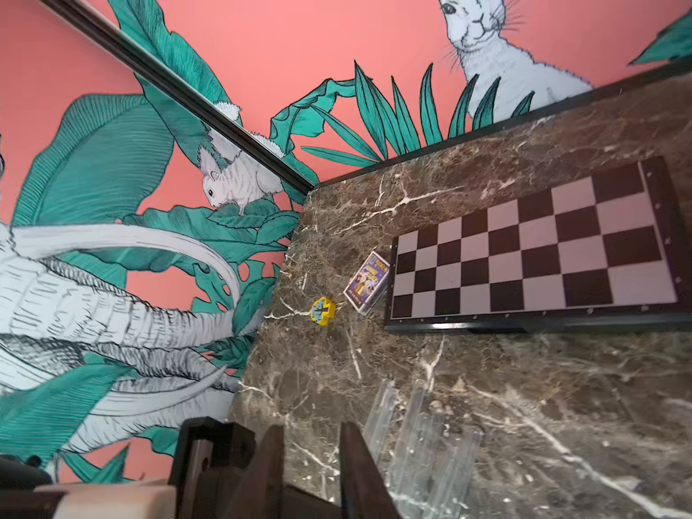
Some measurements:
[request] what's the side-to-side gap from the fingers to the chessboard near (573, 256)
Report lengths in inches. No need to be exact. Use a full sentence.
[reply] The lateral offset of the chessboard near (573, 256) from the gripper fingertips is 10in right.
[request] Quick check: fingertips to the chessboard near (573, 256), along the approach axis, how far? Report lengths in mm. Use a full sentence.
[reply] The approach depth from the fingertips to the chessboard near (573, 256) is about 194mm.
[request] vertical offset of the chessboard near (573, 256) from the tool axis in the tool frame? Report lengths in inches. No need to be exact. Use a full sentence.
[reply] The up/down move of the end effector in its own frame that lines it up with the chessboard near (573, 256) is 1in down.
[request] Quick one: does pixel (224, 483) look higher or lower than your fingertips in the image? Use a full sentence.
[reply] In the image, pixel (224, 483) appears lower than the fingertips.
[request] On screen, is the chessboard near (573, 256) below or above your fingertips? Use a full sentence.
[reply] The chessboard near (573, 256) appears above the fingertips in the picture.
